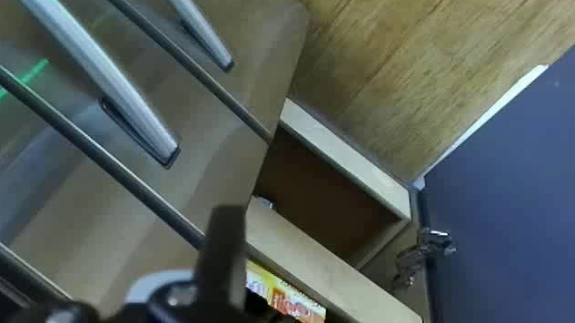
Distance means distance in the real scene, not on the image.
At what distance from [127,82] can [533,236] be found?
2.131 ft

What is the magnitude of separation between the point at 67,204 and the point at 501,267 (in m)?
0.693

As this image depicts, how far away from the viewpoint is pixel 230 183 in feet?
2.057

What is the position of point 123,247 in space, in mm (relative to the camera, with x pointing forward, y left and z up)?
(463, 114, -59)

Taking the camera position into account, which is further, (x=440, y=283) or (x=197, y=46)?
(x=440, y=283)

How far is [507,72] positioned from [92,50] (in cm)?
100.2

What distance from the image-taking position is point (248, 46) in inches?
36.00

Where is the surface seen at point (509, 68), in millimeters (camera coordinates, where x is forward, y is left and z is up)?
(1331, -445, 187)

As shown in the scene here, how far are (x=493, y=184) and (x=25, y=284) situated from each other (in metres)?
0.901

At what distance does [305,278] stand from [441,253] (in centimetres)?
34.5

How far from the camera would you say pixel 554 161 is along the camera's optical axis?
3.388 feet

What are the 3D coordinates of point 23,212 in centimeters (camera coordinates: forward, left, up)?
(41.8, 16.5, -3.2)

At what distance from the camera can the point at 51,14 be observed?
0.523 m

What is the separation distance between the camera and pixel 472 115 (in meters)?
1.382

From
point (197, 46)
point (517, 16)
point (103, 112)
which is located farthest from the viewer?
point (517, 16)

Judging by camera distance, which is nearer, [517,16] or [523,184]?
[523,184]

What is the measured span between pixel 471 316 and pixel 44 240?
2.247 ft

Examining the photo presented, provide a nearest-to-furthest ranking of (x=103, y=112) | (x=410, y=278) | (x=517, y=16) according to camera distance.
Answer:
(x=103, y=112), (x=410, y=278), (x=517, y=16)

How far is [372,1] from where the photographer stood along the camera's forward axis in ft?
4.266

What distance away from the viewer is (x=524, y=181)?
3.492 ft

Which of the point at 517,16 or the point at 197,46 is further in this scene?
the point at 517,16

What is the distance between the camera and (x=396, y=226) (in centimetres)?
125.2

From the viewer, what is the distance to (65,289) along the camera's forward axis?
1.318 ft
